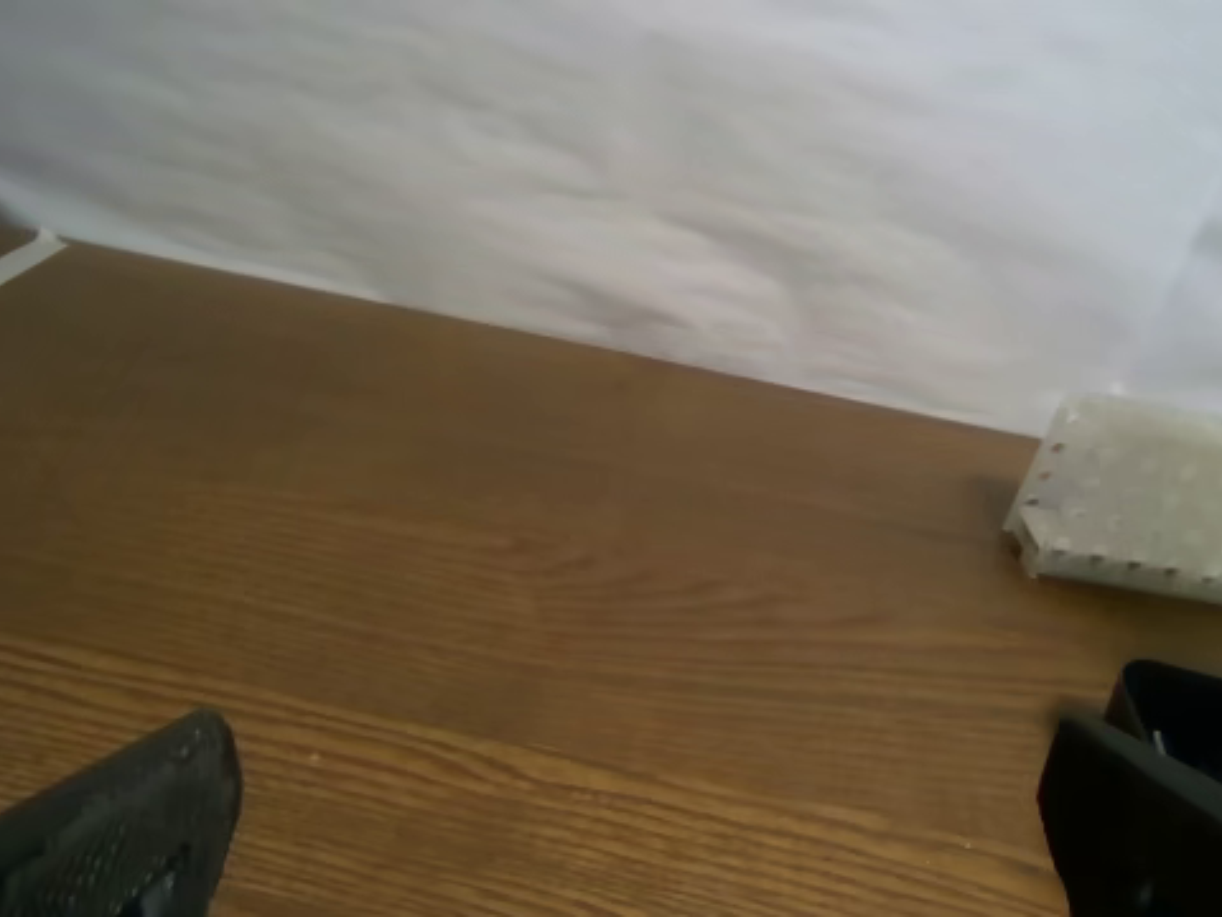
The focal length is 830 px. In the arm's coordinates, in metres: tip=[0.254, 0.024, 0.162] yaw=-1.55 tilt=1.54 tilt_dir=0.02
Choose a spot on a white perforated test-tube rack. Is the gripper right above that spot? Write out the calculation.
White perforated test-tube rack: pixel (1169, 508)
Spot straight below the gripper: below the image
Error right in the image: about 0.290 m
Error up in the image: about 0.325 m
Image right, in the arm's axes = (cos(yaw), sin(yaw)) = (cos(-1.55), sin(-1.55)) = (0.021, -1.000)
Image up, in the arm's axes = (-sin(yaw), cos(yaw)) = (1.000, 0.021)
Move = error right * image right + error up * image up = 0.290 * (0.021, -1.000) + 0.325 * (1.000, 0.021) = (0.331, -0.283) m
Target = tip + move = (0.254, 0.024) + (0.331, -0.283) = (0.585, -0.259) m
Distance to move = sqrt(0.331^2 + (-0.283)^2) = 0.435 m
Lined up (within 0.02 m)? 0.435 >= 0.02, so no
